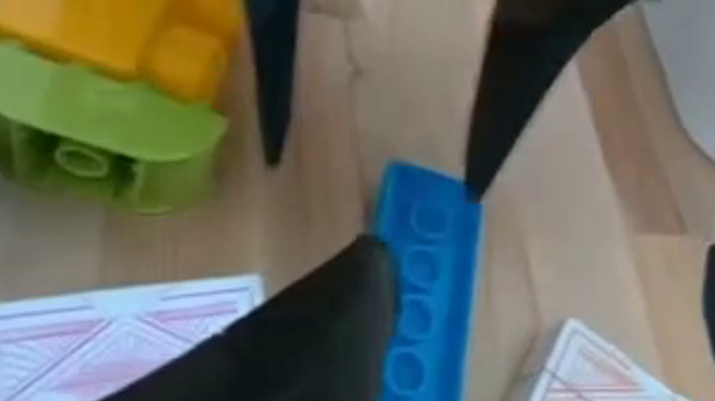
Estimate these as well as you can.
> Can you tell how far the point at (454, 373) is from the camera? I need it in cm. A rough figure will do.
22
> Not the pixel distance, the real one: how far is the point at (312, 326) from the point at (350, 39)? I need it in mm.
209
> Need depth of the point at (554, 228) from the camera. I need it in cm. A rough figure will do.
27
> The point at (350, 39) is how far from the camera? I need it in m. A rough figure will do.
0.28
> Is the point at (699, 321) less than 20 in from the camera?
Yes.
